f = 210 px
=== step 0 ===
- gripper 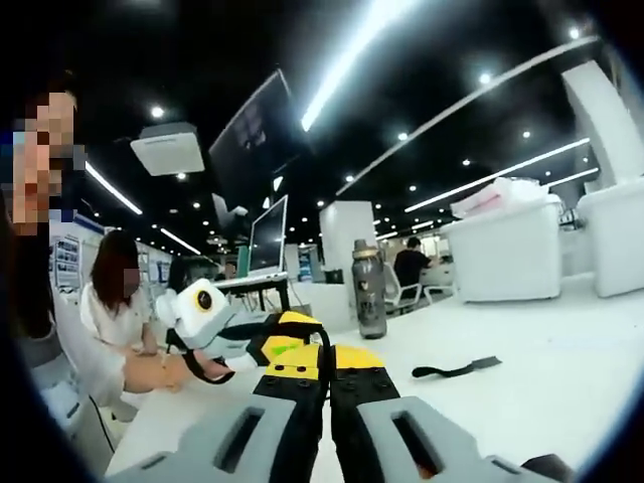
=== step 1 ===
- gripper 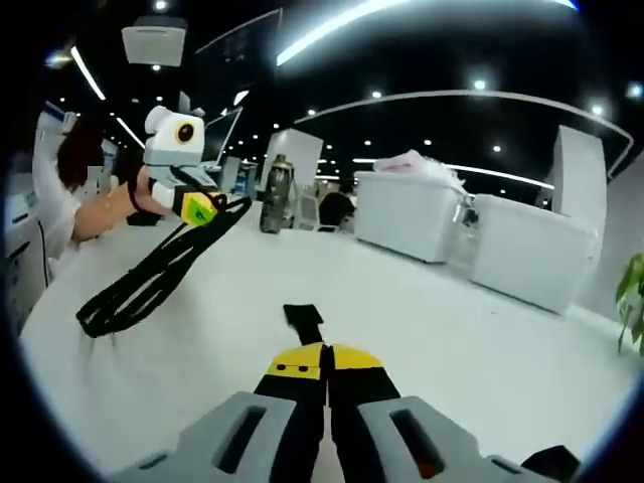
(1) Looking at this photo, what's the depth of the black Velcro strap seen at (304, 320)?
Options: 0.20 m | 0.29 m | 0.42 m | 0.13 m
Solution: 0.20 m
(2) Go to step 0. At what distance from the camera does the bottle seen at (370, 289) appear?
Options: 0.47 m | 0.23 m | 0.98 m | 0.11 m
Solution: 0.47 m
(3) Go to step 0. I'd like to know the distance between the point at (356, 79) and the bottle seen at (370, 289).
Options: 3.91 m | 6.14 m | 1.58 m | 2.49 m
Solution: 2.49 m
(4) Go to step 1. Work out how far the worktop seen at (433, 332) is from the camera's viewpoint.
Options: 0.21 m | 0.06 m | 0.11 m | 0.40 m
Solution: 0.21 m
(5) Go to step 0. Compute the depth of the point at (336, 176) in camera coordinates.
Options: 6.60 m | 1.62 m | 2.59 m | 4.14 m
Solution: 4.14 m
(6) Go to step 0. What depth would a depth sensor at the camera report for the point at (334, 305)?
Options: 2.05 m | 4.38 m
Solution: 2.05 m
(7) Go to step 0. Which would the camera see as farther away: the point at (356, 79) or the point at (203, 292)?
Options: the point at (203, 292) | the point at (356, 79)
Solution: the point at (356, 79)
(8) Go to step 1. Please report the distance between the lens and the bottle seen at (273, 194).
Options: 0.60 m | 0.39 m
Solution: 0.60 m
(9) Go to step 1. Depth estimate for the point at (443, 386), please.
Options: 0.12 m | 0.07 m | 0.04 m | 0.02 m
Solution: 0.12 m
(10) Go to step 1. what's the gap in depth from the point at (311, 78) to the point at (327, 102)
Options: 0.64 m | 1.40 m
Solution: 0.64 m
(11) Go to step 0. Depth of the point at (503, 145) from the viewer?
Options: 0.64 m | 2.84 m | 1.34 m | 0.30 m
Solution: 2.84 m
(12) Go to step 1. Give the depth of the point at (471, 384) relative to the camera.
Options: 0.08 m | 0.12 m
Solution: 0.12 m
